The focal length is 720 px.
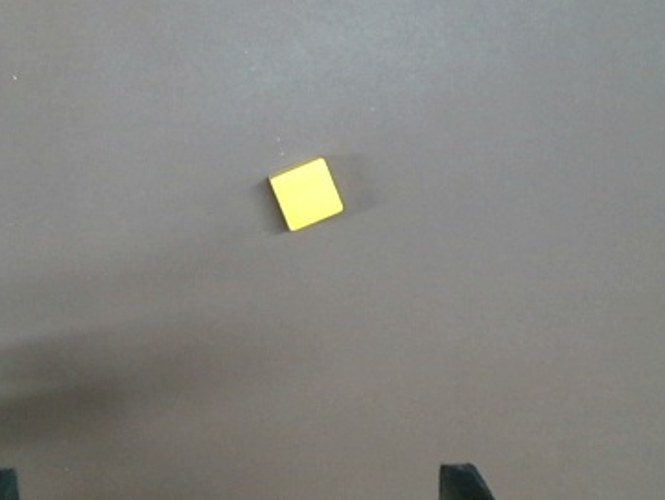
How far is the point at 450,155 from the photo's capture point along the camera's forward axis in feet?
2.216

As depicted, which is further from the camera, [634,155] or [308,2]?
[634,155]

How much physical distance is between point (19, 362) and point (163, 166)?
0.766ft

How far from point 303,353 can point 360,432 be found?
3.88 inches

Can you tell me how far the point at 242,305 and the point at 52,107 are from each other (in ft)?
0.832

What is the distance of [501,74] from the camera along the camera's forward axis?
2.191 feet

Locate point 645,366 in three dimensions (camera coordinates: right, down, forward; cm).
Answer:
(30.7, 11.3, 73.0)

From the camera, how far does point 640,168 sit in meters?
0.696

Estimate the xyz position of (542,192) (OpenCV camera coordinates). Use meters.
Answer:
(0.198, -0.055, 0.690)

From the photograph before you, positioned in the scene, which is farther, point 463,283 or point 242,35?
point 463,283

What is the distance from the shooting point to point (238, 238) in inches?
26.26

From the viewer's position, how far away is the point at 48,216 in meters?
0.645

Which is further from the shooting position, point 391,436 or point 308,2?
point 391,436

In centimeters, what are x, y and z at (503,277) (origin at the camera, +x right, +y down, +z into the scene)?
(16.3, 2.6, 70.0)

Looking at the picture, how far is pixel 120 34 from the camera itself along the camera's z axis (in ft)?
2.050

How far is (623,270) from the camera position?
712mm

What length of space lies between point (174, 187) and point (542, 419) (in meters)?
0.426

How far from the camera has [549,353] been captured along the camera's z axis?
718 millimetres

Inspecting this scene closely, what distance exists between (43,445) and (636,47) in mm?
680

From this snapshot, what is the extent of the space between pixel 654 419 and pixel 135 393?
1.687 ft

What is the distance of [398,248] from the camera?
2.245 ft
